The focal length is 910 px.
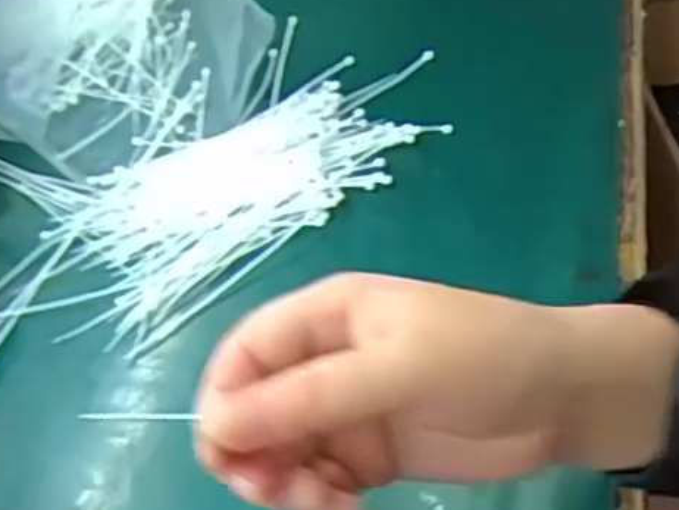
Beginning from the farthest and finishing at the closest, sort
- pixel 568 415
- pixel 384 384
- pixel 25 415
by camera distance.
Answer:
pixel 25 415, pixel 568 415, pixel 384 384

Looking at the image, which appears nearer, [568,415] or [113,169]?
[568,415]

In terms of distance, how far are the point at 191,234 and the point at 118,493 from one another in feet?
0.47

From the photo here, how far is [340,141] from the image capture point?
508 mm

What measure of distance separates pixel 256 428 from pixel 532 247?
230mm

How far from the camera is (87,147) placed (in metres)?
0.52

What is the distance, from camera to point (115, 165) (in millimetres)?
512

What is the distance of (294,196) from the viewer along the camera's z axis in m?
0.48

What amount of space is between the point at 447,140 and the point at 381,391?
0.904 feet

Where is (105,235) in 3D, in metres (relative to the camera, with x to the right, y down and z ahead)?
(-0.123, -0.010, 0.489)

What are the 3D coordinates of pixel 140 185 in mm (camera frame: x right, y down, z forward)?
(-107, -37, 496)

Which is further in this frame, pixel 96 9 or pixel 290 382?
pixel 96 9

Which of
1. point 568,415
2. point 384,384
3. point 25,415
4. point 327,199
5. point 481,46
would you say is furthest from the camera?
point 481,46

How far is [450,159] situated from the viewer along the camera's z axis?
1.634ft

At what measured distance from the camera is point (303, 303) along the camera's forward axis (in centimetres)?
28.9

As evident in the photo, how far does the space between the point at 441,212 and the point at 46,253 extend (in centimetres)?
20.7

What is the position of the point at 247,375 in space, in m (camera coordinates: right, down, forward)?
(-0.027, 0.036, 0.274)

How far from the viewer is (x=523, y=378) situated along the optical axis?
0.885 feet

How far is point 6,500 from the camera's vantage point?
0.40 meters

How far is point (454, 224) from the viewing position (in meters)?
0.47

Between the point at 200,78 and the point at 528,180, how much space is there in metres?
0.21

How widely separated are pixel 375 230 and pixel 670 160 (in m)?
0.83

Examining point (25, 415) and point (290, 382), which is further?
point (25, 415)
